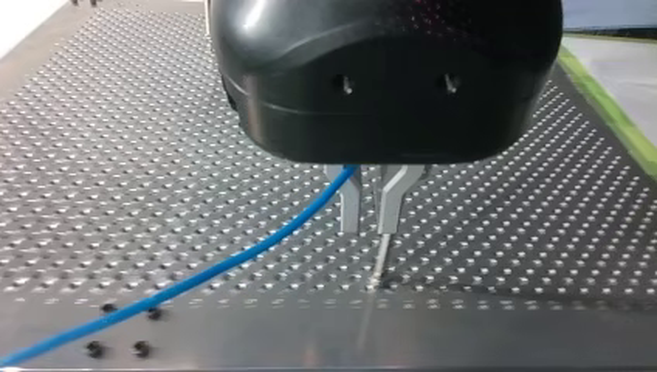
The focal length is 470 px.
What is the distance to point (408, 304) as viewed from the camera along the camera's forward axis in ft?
1.19

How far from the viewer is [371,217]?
43.6 cm

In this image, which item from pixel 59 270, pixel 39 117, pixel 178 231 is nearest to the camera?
pixel 59 270

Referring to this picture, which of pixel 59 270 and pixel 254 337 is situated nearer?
pixel 254 337

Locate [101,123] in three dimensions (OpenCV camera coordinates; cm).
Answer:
(-25.6, -8.5, 52.0)

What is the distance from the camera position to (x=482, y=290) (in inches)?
15.00

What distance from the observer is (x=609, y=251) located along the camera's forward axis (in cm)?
43.1

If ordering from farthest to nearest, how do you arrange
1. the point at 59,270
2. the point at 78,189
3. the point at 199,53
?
the point at 199,53 > the point at 78,189 > the point at 59,270

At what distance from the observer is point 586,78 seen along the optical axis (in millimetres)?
732

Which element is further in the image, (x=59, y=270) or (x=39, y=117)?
(x=39, y=117)

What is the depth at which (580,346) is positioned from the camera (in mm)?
348

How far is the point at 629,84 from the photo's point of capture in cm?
73.3

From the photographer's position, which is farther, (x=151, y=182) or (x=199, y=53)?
(x=199, y=53)

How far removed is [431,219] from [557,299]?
0.408ft

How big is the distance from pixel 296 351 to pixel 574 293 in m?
0.23

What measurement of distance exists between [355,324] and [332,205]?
13.5cm

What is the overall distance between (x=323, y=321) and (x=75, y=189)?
10.32 inches

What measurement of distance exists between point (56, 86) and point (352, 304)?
1.519 feet

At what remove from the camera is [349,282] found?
0.37 meters

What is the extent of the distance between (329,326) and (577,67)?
0.65 m

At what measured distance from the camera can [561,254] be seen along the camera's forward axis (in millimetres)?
424

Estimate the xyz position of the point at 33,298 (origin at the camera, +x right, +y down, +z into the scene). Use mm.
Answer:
(-214, 70, 337)

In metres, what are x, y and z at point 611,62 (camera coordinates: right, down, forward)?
(0.468, -0.233, 0.797)
